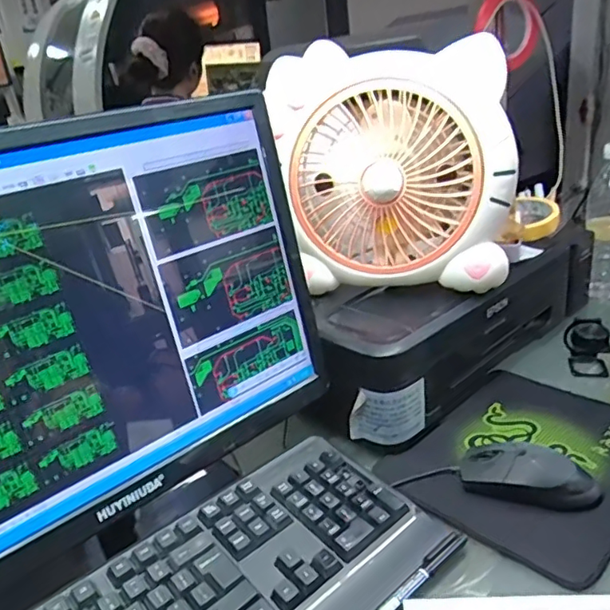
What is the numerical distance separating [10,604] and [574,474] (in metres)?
0.481

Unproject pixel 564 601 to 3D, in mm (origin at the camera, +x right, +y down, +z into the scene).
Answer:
(179, 205, 387)

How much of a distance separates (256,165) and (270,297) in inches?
4.67

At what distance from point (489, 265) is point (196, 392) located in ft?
1.077

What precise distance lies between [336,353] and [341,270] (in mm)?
109

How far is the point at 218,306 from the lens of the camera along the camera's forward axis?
484 millimetres

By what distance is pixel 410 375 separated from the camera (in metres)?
0.552

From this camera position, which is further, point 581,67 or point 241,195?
point 581,67

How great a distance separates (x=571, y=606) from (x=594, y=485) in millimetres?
134

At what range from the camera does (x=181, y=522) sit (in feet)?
1.501

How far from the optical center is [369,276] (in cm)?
62.6

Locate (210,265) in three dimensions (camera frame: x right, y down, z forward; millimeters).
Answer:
(-80, -34, 475)

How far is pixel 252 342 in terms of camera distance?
0.511 meters

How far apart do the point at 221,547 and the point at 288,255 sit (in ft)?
0.841

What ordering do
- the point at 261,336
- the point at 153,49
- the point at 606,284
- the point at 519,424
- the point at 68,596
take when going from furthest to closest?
the point at 153,49 → the point at 606,284 → the point at 519,424 → the point at 261,336 → the point at 68,596

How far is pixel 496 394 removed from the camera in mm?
682

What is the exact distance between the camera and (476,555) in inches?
17.55

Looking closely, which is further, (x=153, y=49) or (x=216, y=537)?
(x=153, y=49)

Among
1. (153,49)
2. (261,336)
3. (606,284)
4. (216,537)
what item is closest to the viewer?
(216,537)

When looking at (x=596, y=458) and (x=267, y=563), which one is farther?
(x=596, y=458)

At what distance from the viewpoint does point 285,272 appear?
52.5 cm

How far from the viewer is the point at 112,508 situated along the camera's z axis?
436 millimetres

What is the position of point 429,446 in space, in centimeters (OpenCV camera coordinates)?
(13.2, 15.0, 59.2)
